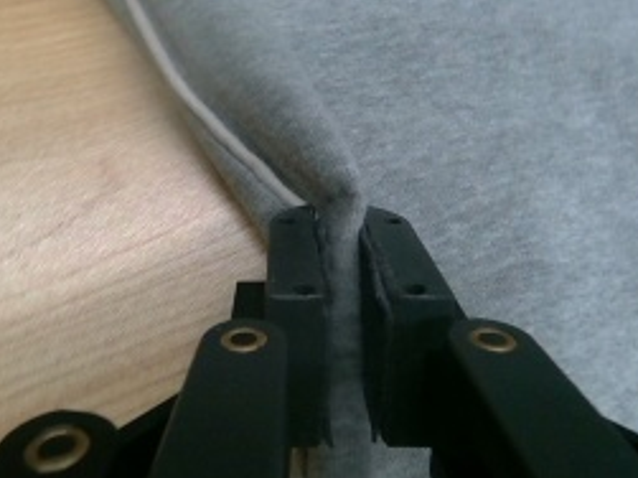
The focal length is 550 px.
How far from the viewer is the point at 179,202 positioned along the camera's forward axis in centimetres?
11.4

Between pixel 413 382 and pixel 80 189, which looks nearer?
pixel 413 382

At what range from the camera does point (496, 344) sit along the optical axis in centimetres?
7.4

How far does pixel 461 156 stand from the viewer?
0.115 m

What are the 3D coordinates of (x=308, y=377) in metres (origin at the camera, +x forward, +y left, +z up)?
(0.077, 0.002, -0.019)

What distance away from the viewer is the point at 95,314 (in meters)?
0.104

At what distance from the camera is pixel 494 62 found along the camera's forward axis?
129mm

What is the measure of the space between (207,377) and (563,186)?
8.8 cm

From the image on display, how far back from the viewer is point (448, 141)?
4.56 inches

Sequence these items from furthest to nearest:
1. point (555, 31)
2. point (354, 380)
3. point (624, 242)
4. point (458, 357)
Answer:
point (555, 31) → point (624, 242) → point (354, 380) → point (458, 357)

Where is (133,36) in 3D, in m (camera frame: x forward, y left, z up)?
(0.109, 0.038, 0.041)

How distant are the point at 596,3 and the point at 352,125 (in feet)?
0.280

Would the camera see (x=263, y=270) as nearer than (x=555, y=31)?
Yes

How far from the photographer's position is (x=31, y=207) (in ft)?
0.352

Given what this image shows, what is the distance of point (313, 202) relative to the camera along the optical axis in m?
0.099

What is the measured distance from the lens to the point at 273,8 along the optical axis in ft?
0.385

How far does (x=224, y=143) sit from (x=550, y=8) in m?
0.097

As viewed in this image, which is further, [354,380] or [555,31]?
[555,31]

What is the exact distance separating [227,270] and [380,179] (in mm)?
35

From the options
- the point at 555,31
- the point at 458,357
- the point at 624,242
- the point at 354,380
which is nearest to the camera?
the point at 458,357

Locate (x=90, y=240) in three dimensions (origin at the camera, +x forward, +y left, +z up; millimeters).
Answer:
(108, 46, 0)

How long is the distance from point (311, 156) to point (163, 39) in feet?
0.123

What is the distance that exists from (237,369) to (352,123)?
0.062 metres
